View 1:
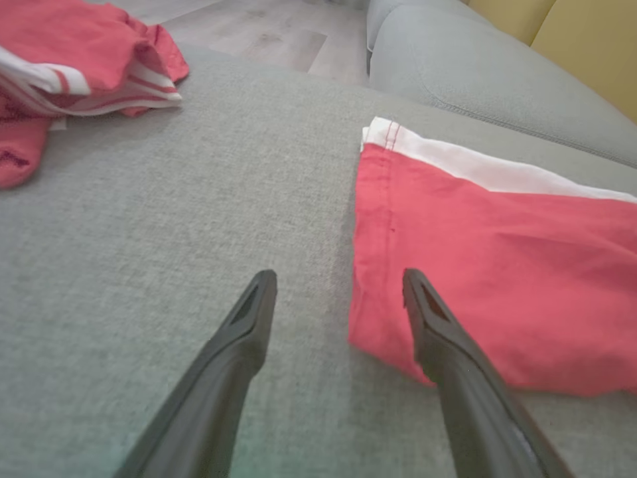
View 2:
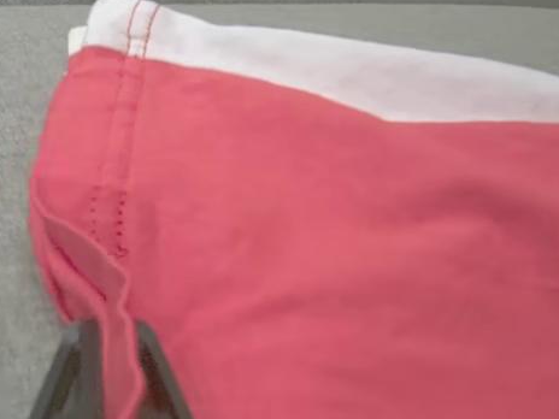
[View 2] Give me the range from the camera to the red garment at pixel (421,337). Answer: 11.9 centimeters
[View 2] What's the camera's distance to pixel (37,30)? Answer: 18.7 centimeters
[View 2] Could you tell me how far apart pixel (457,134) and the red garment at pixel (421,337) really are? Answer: 7.7 centimeters
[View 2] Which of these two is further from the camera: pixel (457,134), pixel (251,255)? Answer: pixel (457,134)
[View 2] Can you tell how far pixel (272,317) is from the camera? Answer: 11.5 centimeters
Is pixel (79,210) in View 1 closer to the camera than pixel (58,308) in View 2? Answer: no
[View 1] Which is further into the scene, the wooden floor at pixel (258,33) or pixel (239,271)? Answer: the wooden floor at pixel (258,33)
